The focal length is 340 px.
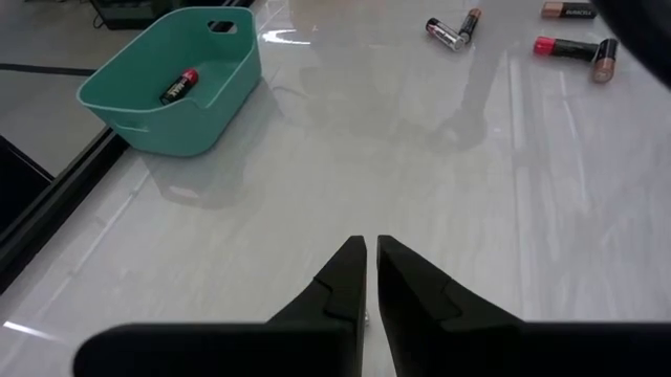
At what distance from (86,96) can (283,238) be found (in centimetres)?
19.5

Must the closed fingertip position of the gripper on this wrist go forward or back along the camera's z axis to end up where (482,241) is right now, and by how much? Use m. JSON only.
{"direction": "forward", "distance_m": 0.101}

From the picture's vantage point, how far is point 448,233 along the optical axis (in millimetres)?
217

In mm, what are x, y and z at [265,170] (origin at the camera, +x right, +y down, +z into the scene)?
(-57, -17, 270)

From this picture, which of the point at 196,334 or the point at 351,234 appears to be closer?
the point at 196,334

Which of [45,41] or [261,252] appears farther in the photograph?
[45,41]

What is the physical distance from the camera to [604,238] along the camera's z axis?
0.663ft

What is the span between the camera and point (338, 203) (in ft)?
0.79

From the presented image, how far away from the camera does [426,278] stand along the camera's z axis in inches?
2.92

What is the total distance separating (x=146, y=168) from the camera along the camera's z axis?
28.8 cm

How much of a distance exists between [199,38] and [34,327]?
28.4 cm

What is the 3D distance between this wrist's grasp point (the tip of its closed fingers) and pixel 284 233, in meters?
0.13

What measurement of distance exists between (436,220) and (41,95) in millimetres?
2626

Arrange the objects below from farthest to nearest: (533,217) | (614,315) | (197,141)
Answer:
(197,141) > (533,217) > (614,315)

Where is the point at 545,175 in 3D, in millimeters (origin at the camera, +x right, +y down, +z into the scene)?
(145, -11, 234)

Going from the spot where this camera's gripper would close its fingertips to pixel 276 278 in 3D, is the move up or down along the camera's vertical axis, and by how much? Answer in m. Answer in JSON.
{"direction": "down", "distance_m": 0.035}

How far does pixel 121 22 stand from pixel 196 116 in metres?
2.96

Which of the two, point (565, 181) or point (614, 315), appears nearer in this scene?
point (614, 315)

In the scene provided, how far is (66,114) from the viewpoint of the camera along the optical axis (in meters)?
1.85

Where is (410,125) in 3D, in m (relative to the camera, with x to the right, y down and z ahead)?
(0.060, -0.055, 0.280)

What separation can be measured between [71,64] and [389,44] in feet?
8.76

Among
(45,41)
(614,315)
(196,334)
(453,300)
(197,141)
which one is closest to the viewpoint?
(196,334)

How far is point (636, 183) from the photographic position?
22.1cm

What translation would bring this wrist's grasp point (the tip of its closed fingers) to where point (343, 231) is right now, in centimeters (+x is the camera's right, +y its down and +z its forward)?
(-0.6, 0.8, 11.7)

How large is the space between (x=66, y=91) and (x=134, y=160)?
7.569ft

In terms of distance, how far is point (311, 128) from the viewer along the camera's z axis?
0.963ft

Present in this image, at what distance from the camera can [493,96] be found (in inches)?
11.38
